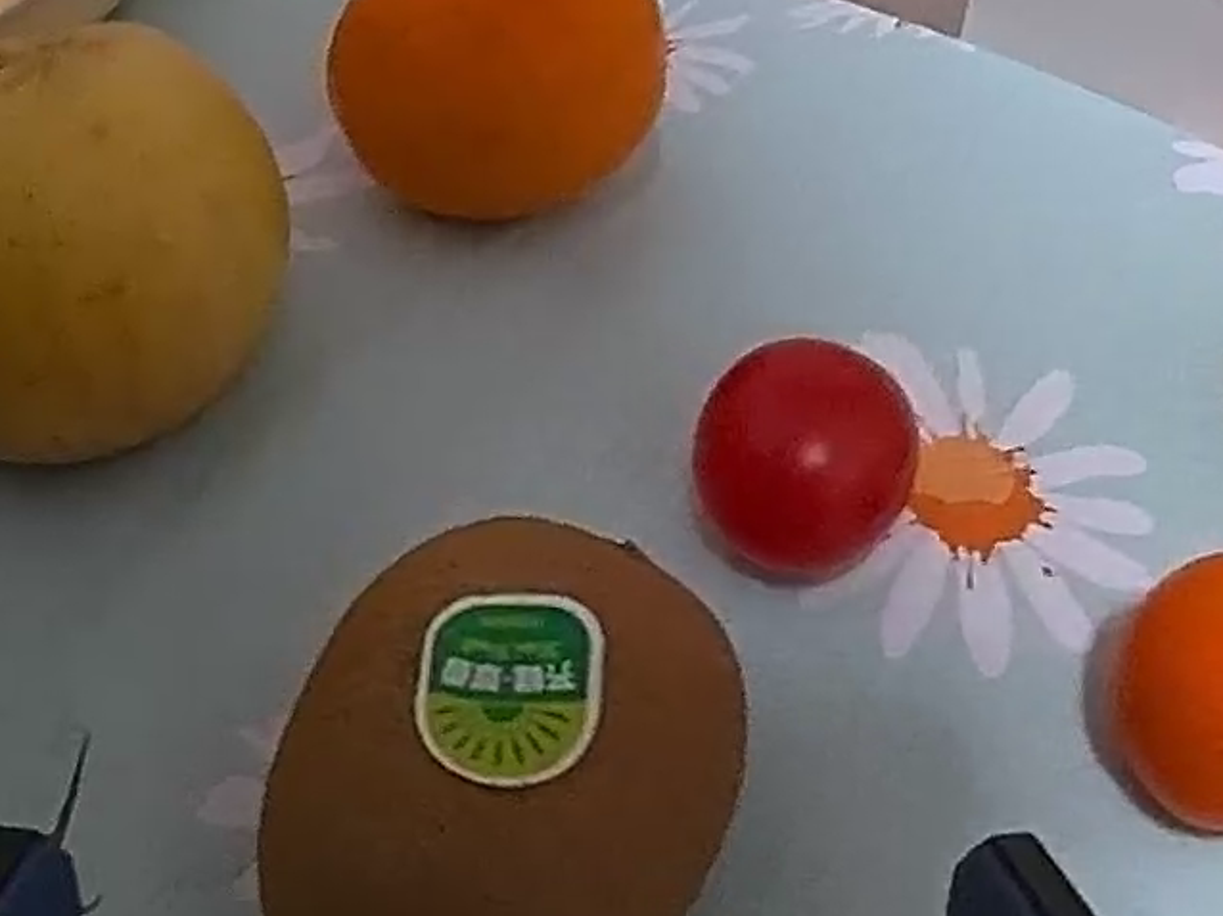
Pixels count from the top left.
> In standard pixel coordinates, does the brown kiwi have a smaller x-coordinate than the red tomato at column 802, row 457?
yes
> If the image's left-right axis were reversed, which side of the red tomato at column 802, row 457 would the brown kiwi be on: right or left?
right
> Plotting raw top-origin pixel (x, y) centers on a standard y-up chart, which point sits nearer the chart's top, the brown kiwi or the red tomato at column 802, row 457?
the brown kiwi
